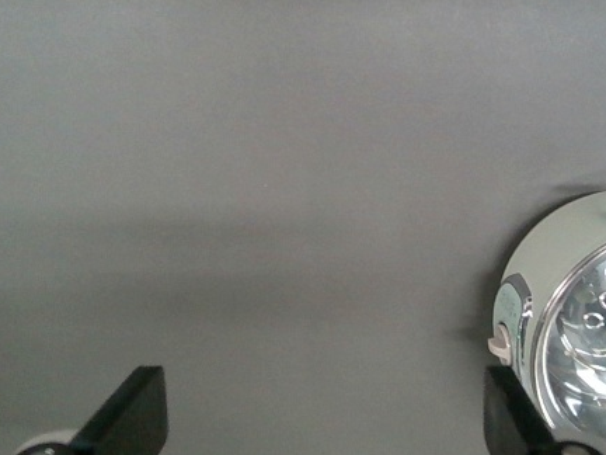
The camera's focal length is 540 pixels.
In the real scene, pixel <246, 90> and pixel <483, 318> are separated by 34.7 centimetres, point to point.
From the viewpoint of this photo, pixel <23, 238> is 61.2 centimetres away.
Between pixel <522, 423> and pixel <246, 90>, the one that lies farther from the camera is pixel <246, 90>.
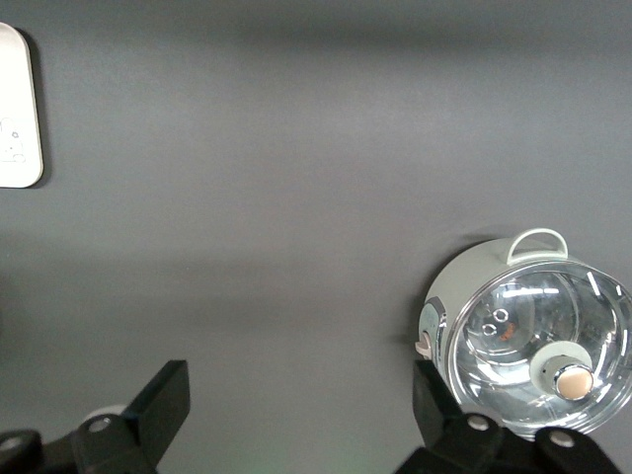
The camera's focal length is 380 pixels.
In the real scene, pixel <205, 41> and pixel <481, 373> are separated by 58.9 centimetres, point to point.
From the viewpoint of this photo, pixel <402, 420> is 62.3 centimetres away.
Between pixel <271, 293> and pixel <142, 417>, the one that lies farther from the camera is pixel <271, 293>.
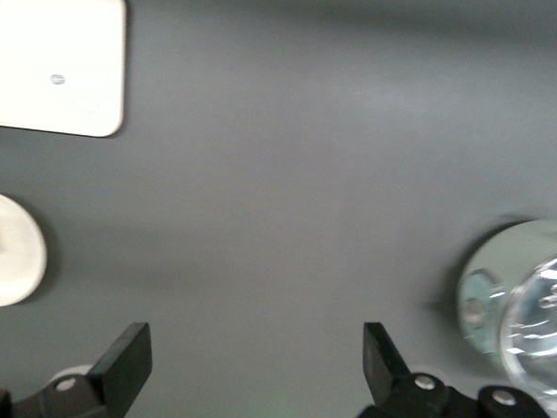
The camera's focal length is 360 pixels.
In the real scene, pixel <110, 115> and pixel <329, 274> are separated by 42.6 centimetres, point to point.
From the viewpoint of this photo, pixel <507, 353> is 49.0 centimetres away.
